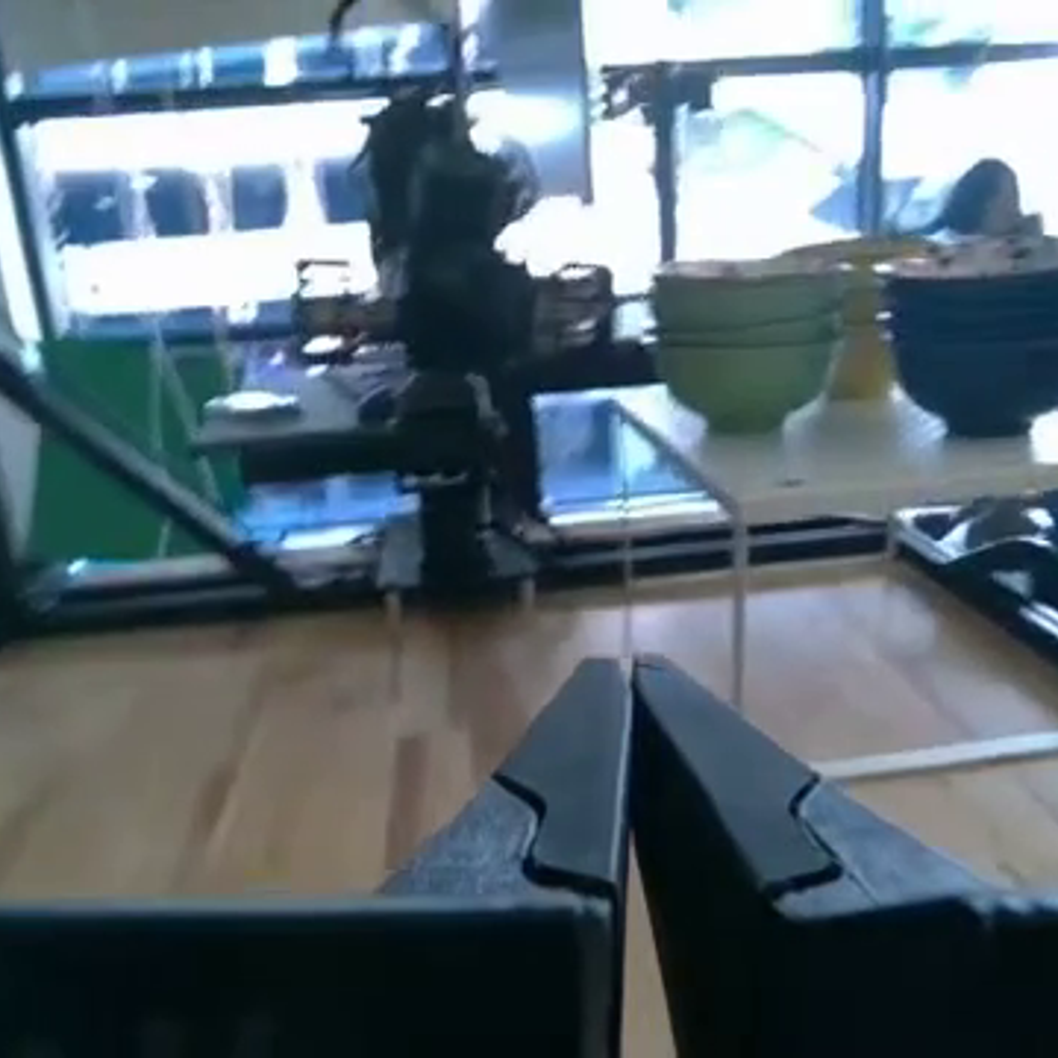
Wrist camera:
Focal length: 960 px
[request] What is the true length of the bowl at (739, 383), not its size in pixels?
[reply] 3.5 in
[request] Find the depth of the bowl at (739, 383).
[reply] 21.0 in
